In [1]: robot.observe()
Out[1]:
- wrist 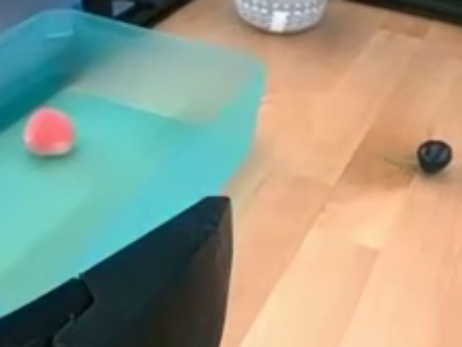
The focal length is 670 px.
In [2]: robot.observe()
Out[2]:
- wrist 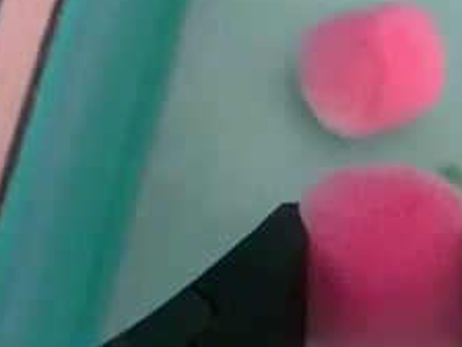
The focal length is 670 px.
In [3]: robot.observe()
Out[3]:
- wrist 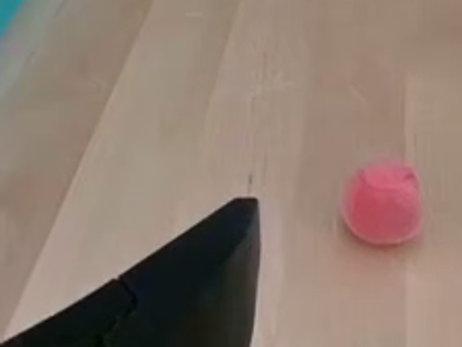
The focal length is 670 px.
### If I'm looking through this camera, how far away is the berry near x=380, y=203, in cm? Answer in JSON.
{"estimate_cm": 25.3}

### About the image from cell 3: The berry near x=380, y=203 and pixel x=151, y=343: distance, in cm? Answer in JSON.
{"estimate_cm": 19.8}

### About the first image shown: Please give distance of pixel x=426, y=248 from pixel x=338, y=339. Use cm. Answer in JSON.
{"estimate_cm": 9.3}

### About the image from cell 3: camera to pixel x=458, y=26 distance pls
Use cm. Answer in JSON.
{"estimate_cm": 35.5}

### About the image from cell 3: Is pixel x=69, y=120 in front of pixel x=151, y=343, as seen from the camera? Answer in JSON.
{"estimate": false}

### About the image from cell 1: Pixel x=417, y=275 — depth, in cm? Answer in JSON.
{"estimate_cm": 39.4}

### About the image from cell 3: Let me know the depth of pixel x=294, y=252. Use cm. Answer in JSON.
{"estimate_cm": 26.5}

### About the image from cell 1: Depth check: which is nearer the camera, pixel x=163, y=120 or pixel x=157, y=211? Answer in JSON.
{"estimate": "pixel x=157, y=211"}

